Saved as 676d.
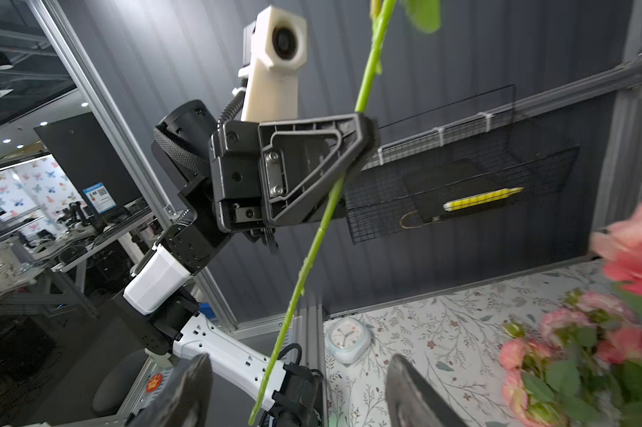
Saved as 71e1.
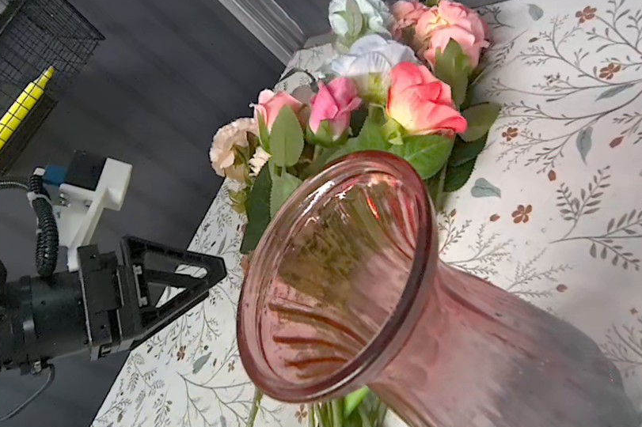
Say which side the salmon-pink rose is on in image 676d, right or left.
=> right
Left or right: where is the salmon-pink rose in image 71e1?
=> right
